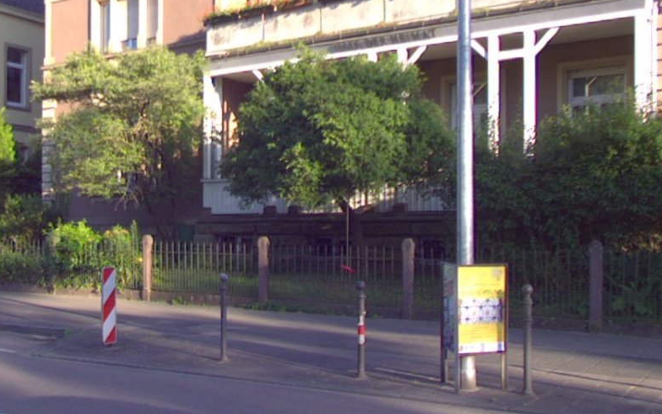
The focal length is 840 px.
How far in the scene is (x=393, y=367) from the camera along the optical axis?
1016 centimetres

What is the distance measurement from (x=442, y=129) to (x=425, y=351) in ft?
19.9

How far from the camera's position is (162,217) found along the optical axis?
2146 cm

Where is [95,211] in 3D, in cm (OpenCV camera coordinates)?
(-694, 11, 2434)

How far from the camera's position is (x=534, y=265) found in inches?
605

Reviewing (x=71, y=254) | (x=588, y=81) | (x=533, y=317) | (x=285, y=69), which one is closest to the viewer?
(x=533, y=317)

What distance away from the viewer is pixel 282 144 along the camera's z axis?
15.9 m

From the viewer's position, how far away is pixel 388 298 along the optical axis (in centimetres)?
1566

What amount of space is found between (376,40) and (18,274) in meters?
9.86

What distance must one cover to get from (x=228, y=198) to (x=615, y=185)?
10041mm

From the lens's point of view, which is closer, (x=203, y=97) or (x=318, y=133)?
(x=318, y=133)

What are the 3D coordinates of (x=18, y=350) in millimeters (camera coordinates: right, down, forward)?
(-4256, 1921, 10995)

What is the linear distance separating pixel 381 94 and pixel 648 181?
5174mm

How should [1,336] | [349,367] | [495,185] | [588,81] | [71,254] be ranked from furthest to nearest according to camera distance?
[588,81]
[71,254]
[495,185]
[1,336]
[349,367]

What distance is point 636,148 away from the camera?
14054 millimetres

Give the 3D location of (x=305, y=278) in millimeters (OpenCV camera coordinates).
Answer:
(-578, 1485, 18364)

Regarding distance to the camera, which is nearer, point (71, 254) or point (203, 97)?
point (71, 254)

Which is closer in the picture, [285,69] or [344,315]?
[344,315]

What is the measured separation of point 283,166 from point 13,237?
39.1 feet

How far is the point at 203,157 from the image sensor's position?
21894 millimetres

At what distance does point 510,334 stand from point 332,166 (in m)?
6.76

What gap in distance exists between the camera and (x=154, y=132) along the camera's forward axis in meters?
20.7

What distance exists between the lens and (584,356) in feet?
37.4
